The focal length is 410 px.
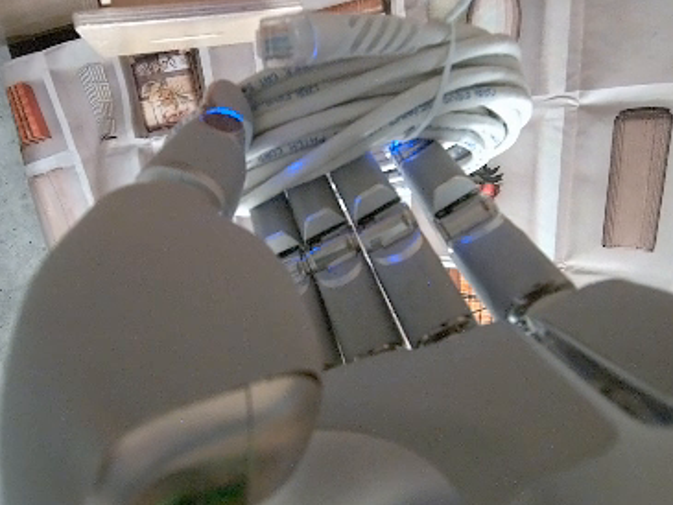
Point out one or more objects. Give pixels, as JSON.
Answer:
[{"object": "coil", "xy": [393, 72]}]

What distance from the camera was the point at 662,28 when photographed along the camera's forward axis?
0.501 metres

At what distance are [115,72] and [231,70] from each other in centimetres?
24.8

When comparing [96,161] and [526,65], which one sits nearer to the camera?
[526,65]

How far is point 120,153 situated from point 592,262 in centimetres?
80.4

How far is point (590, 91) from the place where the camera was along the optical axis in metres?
0.550

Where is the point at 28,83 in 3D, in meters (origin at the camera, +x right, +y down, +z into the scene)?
(-0.635, -0.320, 0.753)

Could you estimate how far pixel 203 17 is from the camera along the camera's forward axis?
25.3 centimetres

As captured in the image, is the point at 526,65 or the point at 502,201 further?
the point at 502,201

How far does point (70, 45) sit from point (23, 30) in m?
0.093

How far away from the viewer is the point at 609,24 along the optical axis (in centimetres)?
52.3

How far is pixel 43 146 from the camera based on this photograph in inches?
30.31

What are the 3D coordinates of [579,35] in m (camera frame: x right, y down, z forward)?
(0.282, -0.237, 0.534)

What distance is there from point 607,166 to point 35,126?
3.203 ft

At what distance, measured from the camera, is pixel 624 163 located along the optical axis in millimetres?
560

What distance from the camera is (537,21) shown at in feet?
1.745

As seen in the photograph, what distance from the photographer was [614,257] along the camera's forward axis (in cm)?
60.1

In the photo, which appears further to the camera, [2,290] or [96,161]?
[2,290]
